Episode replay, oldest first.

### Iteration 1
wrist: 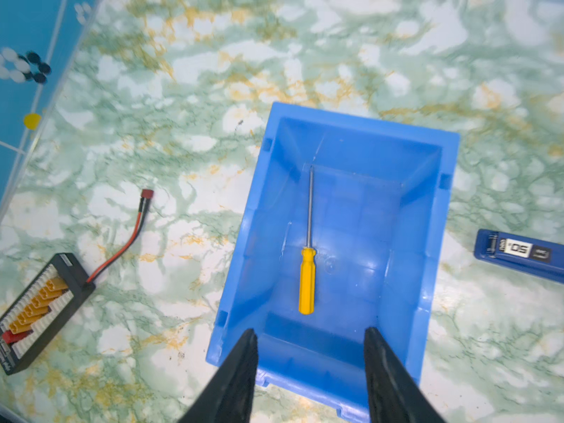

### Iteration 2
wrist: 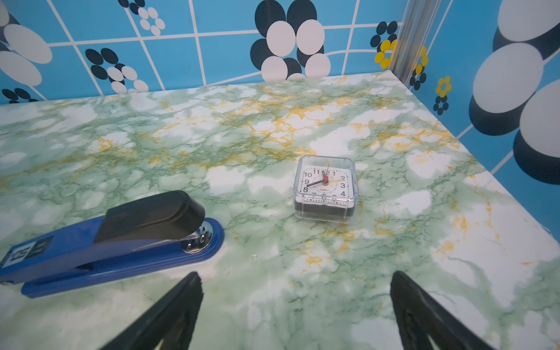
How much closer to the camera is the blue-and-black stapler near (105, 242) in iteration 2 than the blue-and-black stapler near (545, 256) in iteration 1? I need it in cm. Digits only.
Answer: 6.5
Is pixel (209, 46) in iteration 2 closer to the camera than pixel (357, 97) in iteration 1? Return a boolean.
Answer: False
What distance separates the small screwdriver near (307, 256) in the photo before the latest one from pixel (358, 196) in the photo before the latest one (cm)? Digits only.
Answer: 9.2
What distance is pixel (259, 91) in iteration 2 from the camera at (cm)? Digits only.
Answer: 36.4
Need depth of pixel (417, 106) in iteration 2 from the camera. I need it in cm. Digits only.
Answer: 32.2
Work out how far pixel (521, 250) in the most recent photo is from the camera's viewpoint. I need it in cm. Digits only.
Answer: 17.6
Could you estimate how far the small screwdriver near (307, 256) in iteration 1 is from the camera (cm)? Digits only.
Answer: 27.5
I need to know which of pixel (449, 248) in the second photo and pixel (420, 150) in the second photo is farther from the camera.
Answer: pixel (420, 150) in the second photo
